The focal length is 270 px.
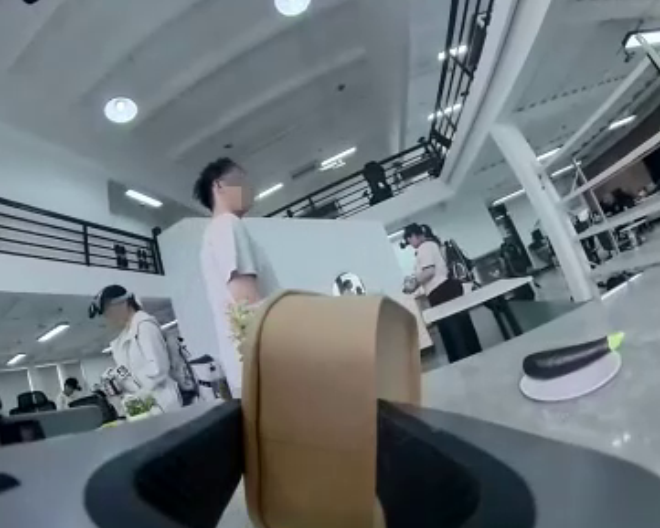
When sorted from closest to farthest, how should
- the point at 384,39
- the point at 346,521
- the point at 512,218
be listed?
the point at 346,521 → the point at 384,39 → the point at 512,218

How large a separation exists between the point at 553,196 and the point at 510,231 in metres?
2.387

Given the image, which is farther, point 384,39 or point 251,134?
point 251,134

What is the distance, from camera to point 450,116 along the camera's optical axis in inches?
153.18

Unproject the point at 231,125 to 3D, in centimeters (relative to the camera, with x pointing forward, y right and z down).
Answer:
(489.7, -189.7, -275.1)

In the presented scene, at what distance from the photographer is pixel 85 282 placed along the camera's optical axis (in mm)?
2958

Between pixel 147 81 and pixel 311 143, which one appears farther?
pixel 311 143

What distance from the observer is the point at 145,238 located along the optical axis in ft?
13.881

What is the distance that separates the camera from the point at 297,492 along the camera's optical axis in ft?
0.257

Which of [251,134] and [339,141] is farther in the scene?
[339,141]

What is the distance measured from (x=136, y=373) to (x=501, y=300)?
6.859 ft

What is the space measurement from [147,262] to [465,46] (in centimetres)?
558.1

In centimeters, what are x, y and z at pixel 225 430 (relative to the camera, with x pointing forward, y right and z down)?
(7.7, -3.3, 5.4)

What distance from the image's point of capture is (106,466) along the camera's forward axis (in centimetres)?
4.0

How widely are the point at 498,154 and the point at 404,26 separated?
2.391m

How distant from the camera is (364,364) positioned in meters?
0.087

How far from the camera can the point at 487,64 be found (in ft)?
7.324

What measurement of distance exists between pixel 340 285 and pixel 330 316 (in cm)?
359.0

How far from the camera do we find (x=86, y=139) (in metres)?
3.435

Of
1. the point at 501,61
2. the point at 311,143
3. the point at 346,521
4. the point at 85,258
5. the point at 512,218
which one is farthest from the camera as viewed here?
the point at 311,143

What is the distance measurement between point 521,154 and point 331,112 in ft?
13.625

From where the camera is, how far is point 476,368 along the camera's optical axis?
1.759 feet

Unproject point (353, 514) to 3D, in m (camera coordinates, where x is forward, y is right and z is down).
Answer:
(0.075, 0.010, 0.085)
